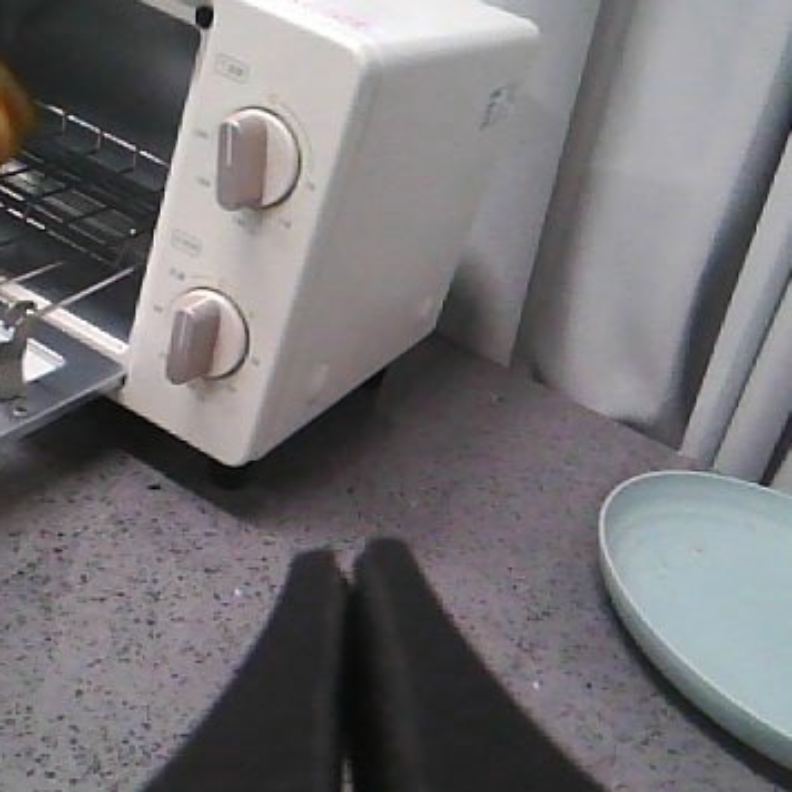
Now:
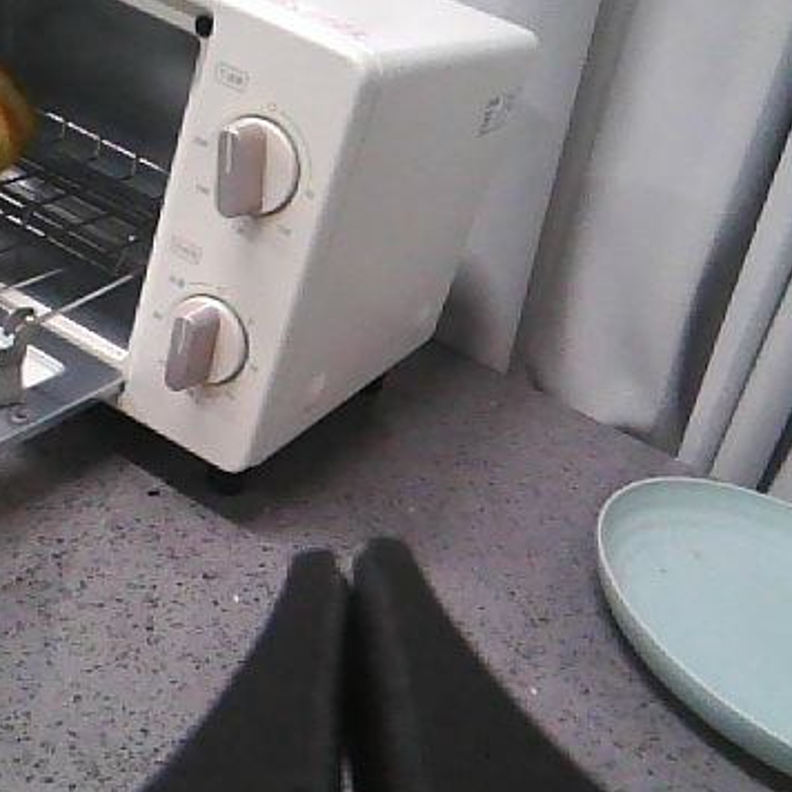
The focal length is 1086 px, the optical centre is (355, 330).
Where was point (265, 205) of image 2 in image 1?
[266, 198]
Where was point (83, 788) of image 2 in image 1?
[85, 782]
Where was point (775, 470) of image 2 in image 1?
[777, 464]
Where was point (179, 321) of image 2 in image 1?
[179, 314]
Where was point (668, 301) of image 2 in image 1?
[671, 294]
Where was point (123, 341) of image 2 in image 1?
[124, 335]
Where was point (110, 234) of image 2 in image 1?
[110, 227]
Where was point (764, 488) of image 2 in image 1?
[766, 482]
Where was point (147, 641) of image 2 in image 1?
[149, 636]
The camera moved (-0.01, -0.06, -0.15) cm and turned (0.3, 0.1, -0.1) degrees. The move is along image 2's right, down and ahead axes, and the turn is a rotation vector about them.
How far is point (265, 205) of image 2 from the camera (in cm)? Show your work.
Match in image 1: (266, 198)
Lens distortion: small
With the camera's turn undone = (266, 198) rotated by (-0.3, -0.1, 0.1) degrees = (264, 204)
Parallax in x = 264 - 265 = -1 px, too small to triangulate
Depth by eye ≈ 39.6 cm
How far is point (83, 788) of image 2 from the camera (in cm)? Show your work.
Match in image 1: (85, 782)
Lens distortion: small
With the camera's turn undone = (85, 782) rotated by (-0.3, -0.1, 0.1) degrees = (82, 788)
Parallax in x = 82 - 83 = -1 px, too small to triangulate
Depth by eye ≈ 32.6 cm
